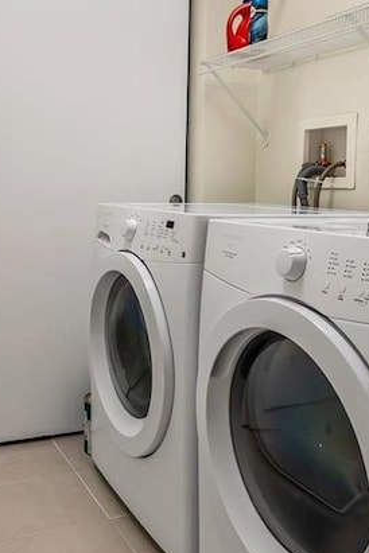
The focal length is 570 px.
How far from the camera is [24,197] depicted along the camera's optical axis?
6.71 ft

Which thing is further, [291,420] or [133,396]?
[133,396]

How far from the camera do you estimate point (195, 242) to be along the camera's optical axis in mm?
1378

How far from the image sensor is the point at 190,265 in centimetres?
138

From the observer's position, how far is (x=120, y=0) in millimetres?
2113

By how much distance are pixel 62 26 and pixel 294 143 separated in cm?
99

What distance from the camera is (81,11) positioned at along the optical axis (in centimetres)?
204

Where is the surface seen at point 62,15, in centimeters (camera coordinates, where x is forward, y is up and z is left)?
(201, 98, 46)

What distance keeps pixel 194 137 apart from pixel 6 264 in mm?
930

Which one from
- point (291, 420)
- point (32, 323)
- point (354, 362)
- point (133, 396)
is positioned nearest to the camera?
point (354, 362)

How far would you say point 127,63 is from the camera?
217 centimetres

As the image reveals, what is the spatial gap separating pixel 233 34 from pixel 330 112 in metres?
0.49

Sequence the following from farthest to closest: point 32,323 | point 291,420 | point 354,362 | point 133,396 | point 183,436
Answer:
point 32,323 → point 133,396 → point 183,436 → point 291,420 → point 354,362

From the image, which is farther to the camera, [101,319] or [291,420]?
[101,319]

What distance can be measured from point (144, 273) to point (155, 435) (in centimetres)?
41

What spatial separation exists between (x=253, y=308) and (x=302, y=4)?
4.98 ft

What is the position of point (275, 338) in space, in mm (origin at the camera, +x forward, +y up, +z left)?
(1164, -113, -166)

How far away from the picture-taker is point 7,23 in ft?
6.29

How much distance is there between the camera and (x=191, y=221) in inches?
54.4

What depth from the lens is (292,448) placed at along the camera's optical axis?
3.91 ft

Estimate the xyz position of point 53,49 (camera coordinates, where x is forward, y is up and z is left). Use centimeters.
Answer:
(201, 85, 49)

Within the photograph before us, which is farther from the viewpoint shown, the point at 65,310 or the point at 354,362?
the point at 65,310

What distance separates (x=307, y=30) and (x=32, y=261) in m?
1.22
